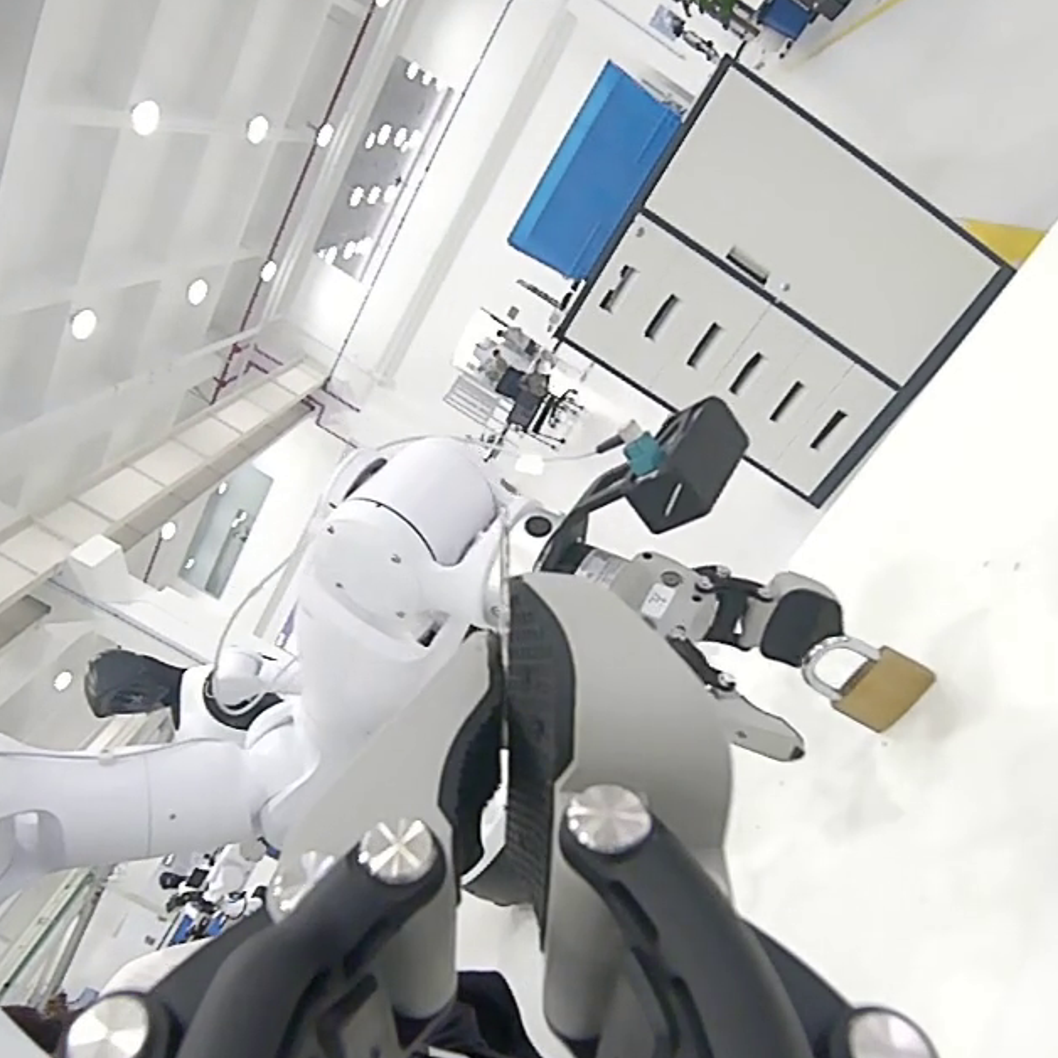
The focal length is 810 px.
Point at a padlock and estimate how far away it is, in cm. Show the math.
Position in the image: (881, 689)
Opposite edges: (810, 653), (913, 705)
Span in the image = sqrt((913 - 810)^2 + (705 - 653)^2) = 115 px
Actual span: about 5.8 cm
Distance from the camera = focal length * actual span / span in the image = 810 * 5.8 / 115 = 40.9 cm
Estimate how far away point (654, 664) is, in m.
0.105
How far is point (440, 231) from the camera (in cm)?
594.4
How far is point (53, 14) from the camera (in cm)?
354.1
